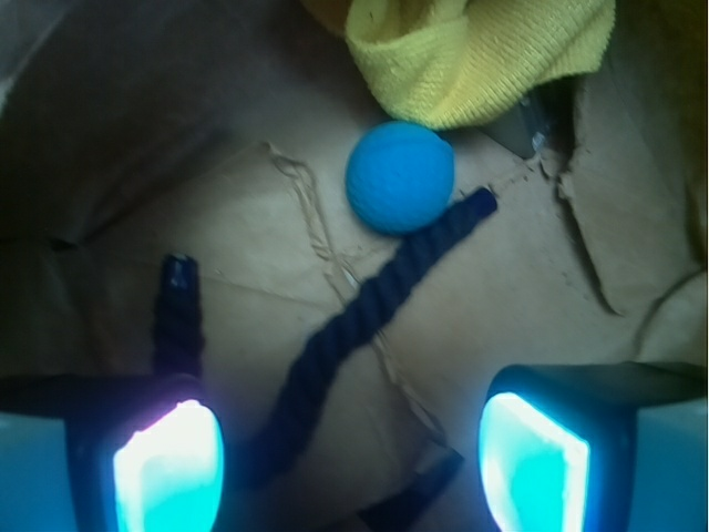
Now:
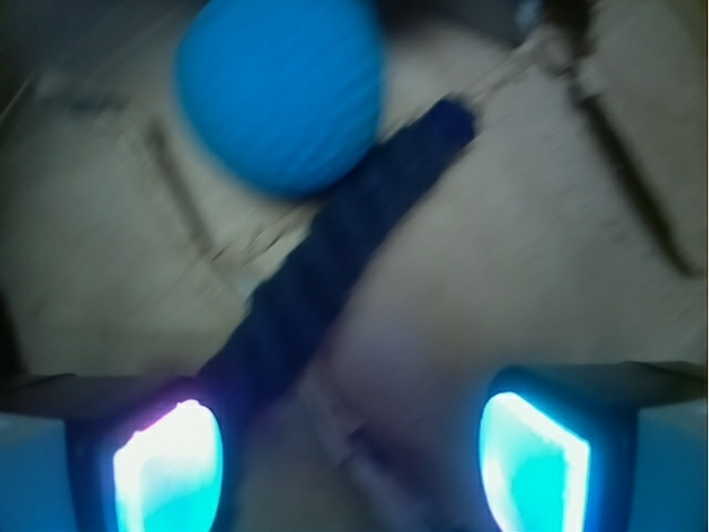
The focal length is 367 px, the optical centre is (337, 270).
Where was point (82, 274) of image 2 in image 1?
[254, 256]
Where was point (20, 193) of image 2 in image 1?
[220, 200]
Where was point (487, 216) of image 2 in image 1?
[494, 258]
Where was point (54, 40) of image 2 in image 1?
[254, 109]
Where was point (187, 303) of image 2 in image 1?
[315, 282]
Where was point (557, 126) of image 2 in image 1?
[543, 211]
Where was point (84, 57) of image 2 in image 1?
[272, 123]
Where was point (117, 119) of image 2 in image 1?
[290, 168]
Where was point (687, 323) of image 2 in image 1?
[605, 340]
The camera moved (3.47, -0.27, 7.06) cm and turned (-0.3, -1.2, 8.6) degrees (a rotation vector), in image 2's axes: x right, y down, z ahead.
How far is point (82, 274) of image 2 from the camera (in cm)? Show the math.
Match in image 1: (254, 256)
Lens distortion: too large to triangulate
Depth by eye ≈ 9.6 cm
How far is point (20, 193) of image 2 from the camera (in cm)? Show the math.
Match in image 1: (220, 200)
Lens distortion: too large to triangulate
Depth by eye ≈ 9.4 cm
